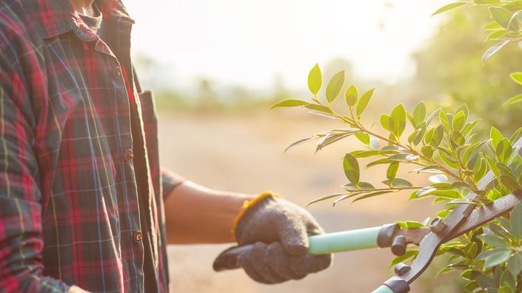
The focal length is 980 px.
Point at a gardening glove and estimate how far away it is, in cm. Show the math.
Location: (277, 240)
Edges: (247, 202), (304, 276)
Apparent size = sqrt((304 - 247)^2 + (276 - 202)^2) = 93 px
True size: about 13.7 cm
Depth = focal length * true size / apparent size = 980 * 13.7 / 93 = 144.4 cm
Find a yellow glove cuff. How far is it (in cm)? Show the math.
Location: (250, 205)
Edges: (231, 232), (270, 191)
Apparent size = sqrt((270 - 231)^2 + (232 - 191)^2) = 57 px
True size: about 8.8 cm
Depth = focal length * true size / apparent size = 980 * 8.8 / 57 = 151.3 cm
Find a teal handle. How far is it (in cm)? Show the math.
Location: (315, 246)
Edges: (212, 263), (387, 226)
Apparent size = sqrt((387 - 212)^2 + (263 - 226)^2) = 179 px
True size: about 24.7 cm
Depth = focal length * true size / apparent size = 980 * 24.7 / 179 = 135.2 cm
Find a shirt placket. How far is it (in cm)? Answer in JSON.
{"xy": [129, 162], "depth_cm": 121.5}
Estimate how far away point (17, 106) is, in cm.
104.2
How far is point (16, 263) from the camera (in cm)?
101.4
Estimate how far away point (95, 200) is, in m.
1.141
